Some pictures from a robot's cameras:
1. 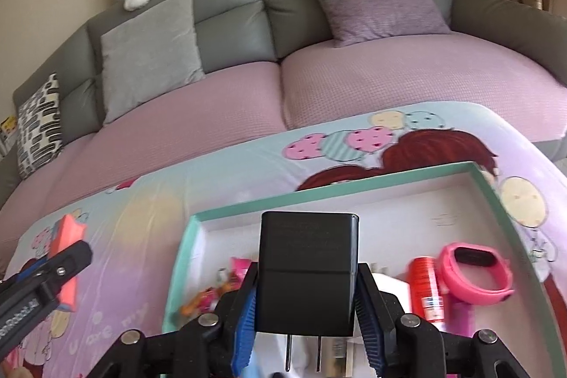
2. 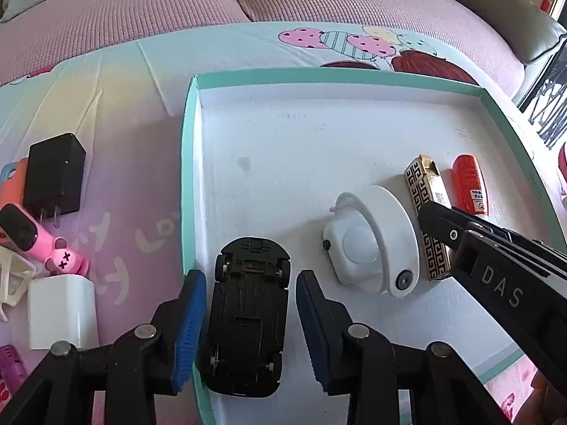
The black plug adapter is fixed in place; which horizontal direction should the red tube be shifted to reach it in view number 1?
Left.
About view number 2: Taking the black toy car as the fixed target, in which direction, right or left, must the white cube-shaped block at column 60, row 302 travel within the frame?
Right.
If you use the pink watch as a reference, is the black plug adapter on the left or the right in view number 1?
Left.
